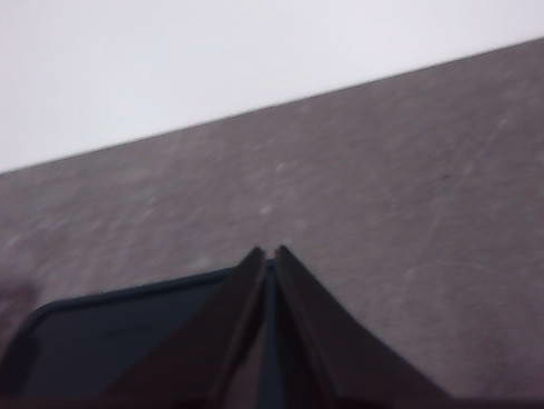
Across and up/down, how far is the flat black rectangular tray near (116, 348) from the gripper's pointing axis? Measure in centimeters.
Move 12.6 centimeters to the left and 23.8 centimeters down.

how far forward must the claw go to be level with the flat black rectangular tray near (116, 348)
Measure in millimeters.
Roughly 221 millimeters ahead of the tips.

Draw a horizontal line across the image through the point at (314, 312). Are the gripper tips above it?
Yes.

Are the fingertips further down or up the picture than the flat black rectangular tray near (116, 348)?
The fingertips are further up in the picture.

